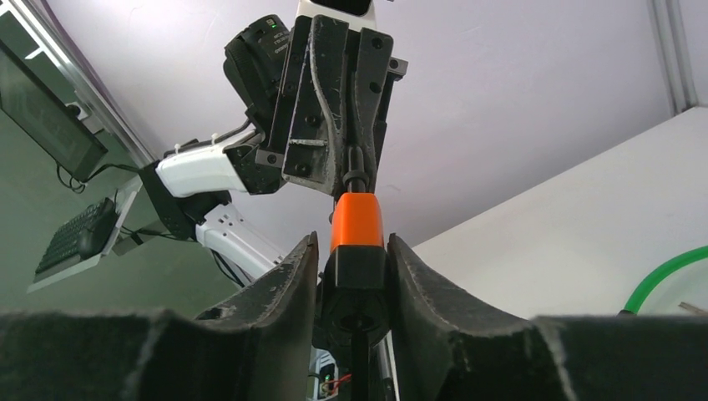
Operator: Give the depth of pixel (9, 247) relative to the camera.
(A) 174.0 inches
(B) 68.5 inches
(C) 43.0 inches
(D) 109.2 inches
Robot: C
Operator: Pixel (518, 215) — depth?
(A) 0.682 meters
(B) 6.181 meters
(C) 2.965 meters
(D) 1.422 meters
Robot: A
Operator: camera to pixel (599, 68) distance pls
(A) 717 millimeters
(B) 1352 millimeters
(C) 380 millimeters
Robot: A
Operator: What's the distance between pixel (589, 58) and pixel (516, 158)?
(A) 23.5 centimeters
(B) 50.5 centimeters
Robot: A
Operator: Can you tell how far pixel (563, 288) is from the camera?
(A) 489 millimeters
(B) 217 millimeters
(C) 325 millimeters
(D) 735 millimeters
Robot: A
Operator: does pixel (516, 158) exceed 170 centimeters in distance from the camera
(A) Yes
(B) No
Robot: B
